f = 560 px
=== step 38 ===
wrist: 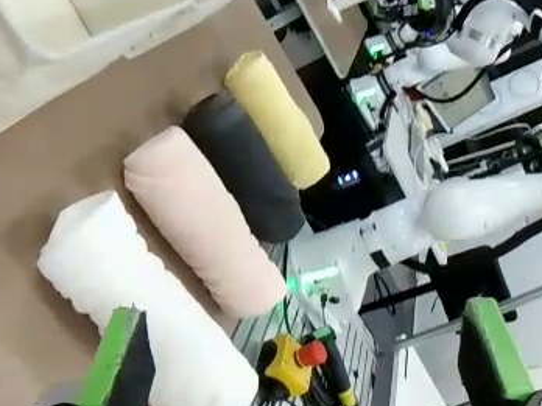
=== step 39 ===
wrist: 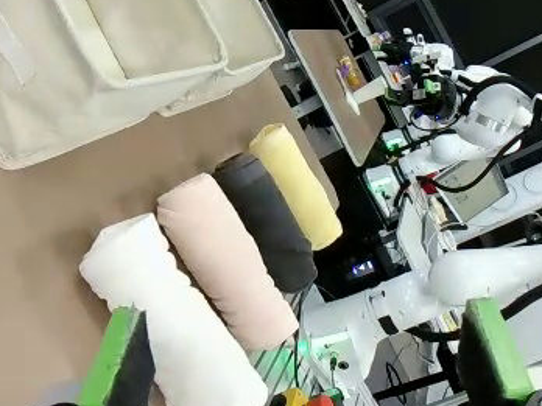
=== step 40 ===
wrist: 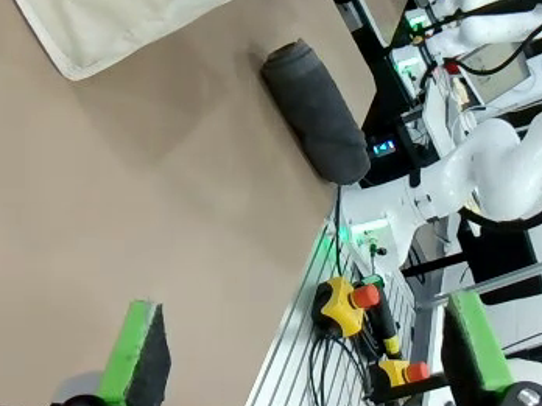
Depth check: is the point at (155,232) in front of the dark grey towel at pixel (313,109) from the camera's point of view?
yep
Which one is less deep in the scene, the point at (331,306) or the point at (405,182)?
point at (331,306)
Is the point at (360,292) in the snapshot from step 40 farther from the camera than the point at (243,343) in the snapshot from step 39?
yep
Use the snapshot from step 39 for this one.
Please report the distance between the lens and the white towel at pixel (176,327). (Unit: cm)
47.3
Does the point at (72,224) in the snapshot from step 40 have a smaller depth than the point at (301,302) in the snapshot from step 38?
yep
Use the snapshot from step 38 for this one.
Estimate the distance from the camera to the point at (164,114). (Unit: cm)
66.4
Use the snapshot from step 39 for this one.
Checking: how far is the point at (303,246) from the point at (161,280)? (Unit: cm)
32.2
